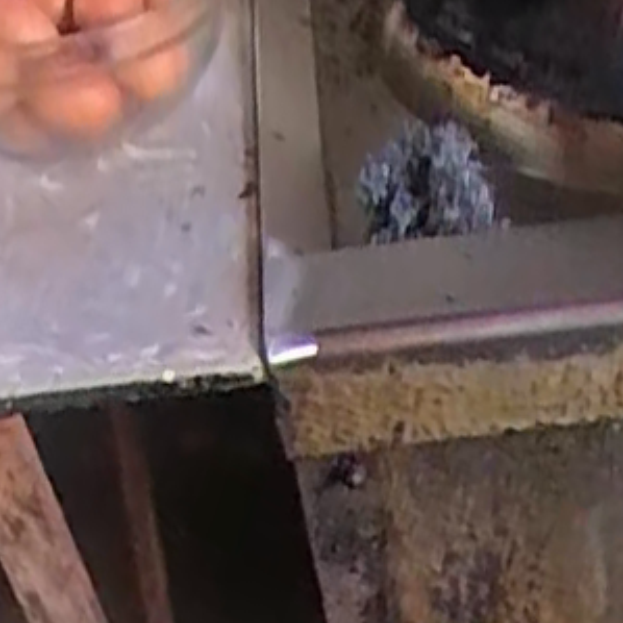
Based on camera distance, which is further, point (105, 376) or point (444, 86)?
point (444, 86)

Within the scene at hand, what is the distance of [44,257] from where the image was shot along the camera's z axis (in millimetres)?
734

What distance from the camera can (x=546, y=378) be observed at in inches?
25.50

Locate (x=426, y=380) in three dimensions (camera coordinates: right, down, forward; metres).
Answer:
(0.059, 0.036, 0.643)

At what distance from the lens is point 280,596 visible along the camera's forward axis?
1346mm

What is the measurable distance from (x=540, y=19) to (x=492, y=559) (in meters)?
0.342

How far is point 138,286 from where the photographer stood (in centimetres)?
70.3

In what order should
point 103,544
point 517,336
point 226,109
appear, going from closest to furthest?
1. point 517,336
2. point 226,109
3. point 103,544

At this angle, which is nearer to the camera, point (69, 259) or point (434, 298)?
point (434, 298)

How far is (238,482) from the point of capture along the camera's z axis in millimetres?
1333

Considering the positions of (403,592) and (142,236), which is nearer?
(142,236)

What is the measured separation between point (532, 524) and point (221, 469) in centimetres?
62.4

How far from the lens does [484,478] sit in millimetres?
742

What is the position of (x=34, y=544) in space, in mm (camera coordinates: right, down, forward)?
(-182, 153, 813)

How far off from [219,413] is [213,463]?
6.0cm

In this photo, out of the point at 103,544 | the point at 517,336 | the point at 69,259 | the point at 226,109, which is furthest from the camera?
the point at 103,544

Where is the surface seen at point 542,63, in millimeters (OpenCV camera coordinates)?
(150, -160, 822)

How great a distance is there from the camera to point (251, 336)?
64.4 cm

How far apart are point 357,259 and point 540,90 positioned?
0.202 metres

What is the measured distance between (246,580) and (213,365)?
779 millimetres

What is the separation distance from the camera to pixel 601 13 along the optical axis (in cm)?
74.1

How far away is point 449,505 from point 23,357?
0.263 meters

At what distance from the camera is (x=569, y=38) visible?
779 millimetres
